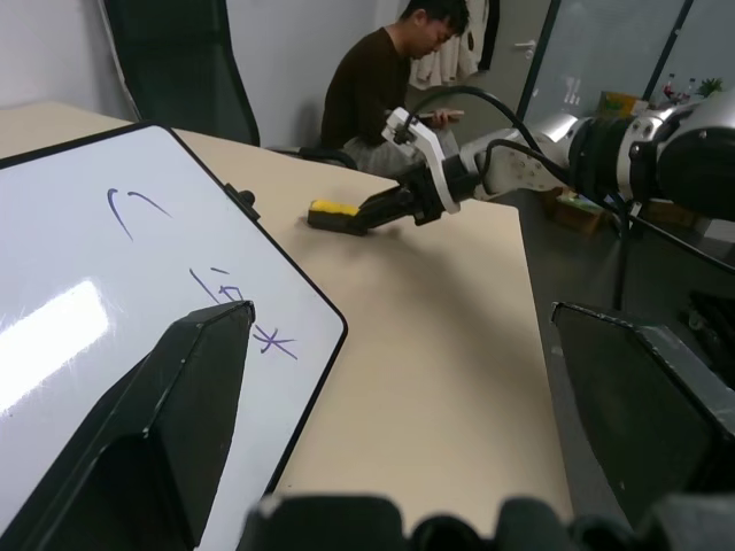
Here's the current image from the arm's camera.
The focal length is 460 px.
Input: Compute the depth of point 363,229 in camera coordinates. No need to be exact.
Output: The camera is 0.49 m from point 363,229.
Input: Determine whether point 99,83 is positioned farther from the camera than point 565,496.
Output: yes
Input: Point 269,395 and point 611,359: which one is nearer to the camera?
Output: Point 611,359, by the look of it.
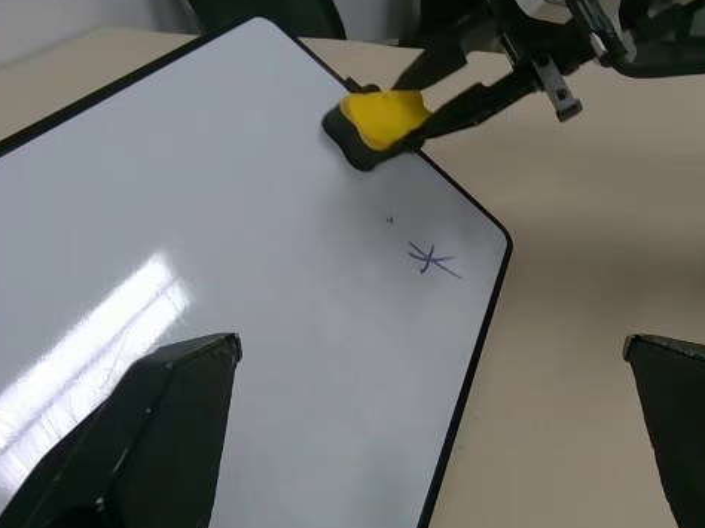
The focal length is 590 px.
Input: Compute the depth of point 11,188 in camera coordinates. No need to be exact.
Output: The camera is 0.19 m from point 11,188.
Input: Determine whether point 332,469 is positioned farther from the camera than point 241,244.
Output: no
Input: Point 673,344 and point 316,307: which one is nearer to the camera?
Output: Point 673,344, by the look of it.
